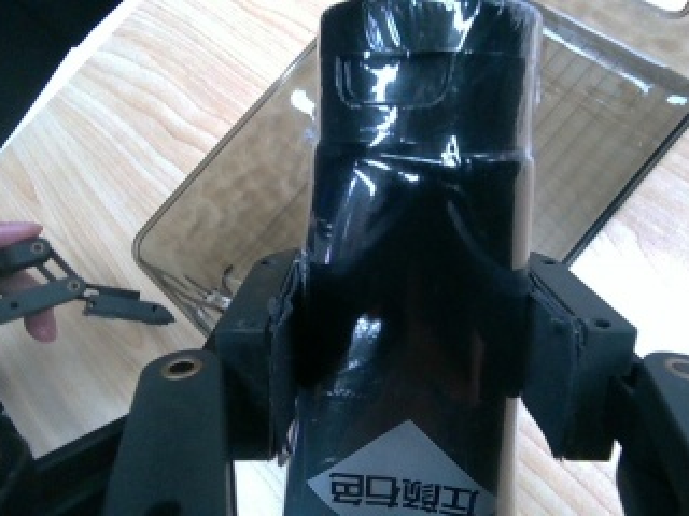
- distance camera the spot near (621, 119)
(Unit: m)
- 0.244 m.
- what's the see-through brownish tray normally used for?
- It's normally used for holding or carrying small items.
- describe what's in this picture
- A gripper's black jaws hold a shiny black bottle with a silver-grey diamond label over a light wood-grain table, with a translucent brownish tray behind it and someone's fingers near a black linkage at the left.
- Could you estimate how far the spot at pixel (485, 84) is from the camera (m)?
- 0.072 m.
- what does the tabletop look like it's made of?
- Light wood or wood-look laminate
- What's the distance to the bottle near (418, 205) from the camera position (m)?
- 0.074 m.
